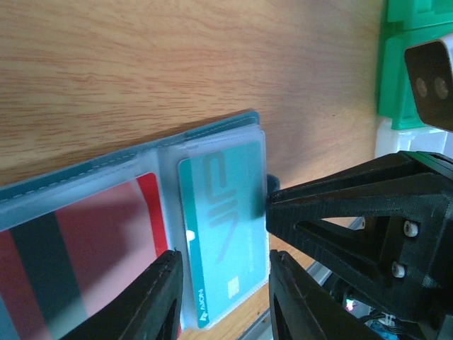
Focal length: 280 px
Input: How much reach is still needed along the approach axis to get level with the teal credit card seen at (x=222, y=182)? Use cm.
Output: I'd say 4.3 cm.
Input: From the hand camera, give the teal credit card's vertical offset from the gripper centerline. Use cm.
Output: 0.9 cm up in the tool frame.
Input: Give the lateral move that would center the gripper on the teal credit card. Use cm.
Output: Maybe 0.2 cm left.
